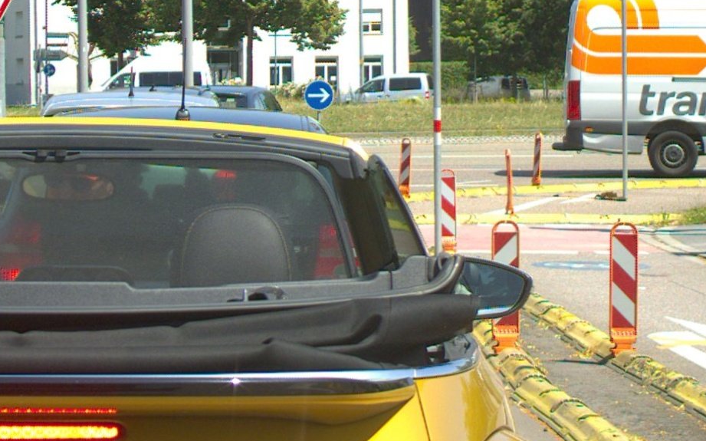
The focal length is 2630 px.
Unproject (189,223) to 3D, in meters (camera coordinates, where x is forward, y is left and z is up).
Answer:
(4.64, 0.29, -0.01)

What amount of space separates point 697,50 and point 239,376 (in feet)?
115

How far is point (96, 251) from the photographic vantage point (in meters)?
4.61

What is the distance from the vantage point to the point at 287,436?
132 inches

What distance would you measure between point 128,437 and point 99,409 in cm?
27

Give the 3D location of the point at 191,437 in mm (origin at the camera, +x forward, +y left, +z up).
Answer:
(3389, 208, -277)

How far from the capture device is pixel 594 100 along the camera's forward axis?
126 ft

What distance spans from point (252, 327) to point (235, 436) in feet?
1.95

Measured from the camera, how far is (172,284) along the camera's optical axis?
15.2ft

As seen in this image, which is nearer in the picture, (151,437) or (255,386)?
(151,437)

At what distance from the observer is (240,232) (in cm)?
463

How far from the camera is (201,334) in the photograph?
3783mm

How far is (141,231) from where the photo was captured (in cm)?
464

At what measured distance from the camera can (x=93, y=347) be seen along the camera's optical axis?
3748 mm

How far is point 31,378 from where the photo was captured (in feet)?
11.9

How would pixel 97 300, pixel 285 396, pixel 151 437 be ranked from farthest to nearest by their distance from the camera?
pixel 97 300, pixel 285 396, pixel 151 437

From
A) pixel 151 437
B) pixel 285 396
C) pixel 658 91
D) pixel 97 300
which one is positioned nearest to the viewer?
pixel 151 437

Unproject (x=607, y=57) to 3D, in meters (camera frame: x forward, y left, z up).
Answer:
(38.26, -3.68, 2.34)

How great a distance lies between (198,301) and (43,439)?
4.27 feet

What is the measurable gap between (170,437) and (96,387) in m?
0.28

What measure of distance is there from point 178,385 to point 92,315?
3.10ft

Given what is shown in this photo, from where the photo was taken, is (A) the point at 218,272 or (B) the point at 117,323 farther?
(A) the point at 218,272

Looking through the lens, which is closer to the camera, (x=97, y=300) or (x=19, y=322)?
(x=19, y=322)
